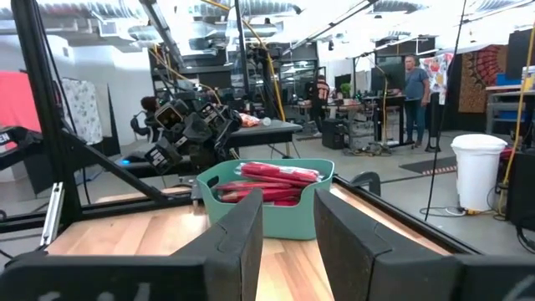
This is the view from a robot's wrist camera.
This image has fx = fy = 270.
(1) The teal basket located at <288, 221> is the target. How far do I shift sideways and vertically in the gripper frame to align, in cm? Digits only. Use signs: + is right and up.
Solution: 3.1, -23.5
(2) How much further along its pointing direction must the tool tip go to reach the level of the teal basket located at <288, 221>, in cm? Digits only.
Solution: 32.2
